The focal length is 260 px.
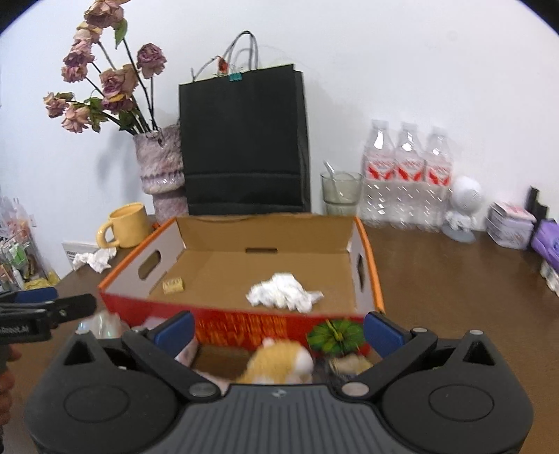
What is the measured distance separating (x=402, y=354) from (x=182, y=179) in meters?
0.576

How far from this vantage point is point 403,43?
0.353 meters

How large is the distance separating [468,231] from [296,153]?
1.340ft

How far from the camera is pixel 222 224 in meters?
0.449

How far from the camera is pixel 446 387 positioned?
0.161ft

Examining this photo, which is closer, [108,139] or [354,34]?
[354,34]

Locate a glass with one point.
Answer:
[341,192]

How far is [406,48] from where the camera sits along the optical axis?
0.356 meters

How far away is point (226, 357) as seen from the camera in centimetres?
26.8

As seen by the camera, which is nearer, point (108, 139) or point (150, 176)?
point (150, 176)

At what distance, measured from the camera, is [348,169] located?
21.04 inches

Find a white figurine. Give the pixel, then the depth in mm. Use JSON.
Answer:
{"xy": [463, 210], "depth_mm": 439}

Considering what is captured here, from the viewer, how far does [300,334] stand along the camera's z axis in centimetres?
24.3

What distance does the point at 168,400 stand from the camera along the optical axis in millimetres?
48

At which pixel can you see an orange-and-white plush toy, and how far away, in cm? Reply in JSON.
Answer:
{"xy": [280, 361], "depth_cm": 20.2}

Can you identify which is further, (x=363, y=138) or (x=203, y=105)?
(x=363, y=138)

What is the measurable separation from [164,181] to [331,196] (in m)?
0.363

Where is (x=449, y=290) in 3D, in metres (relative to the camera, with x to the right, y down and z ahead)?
(0.256, 0.059, 0.331)

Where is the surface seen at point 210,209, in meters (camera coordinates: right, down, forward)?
(-0.149, -0.090, 0.533)

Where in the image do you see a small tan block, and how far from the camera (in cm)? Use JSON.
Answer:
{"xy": [173, 286], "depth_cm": 36.7}

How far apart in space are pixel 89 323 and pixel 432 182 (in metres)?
0.604

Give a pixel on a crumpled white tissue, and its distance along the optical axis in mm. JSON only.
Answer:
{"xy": [283, 292], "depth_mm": 320}
